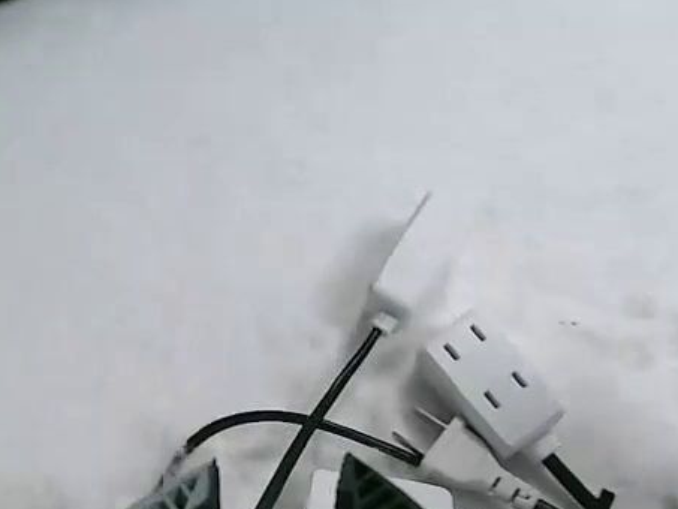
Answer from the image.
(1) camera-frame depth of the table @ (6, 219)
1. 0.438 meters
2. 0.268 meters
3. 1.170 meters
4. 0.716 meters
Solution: 2
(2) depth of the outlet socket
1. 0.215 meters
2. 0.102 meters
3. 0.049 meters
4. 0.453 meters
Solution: 1
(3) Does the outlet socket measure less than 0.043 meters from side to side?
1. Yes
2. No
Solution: 1
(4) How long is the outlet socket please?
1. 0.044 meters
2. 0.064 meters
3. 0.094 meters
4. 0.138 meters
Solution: 1
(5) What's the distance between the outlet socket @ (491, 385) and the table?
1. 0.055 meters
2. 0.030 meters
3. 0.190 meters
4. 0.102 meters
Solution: 3
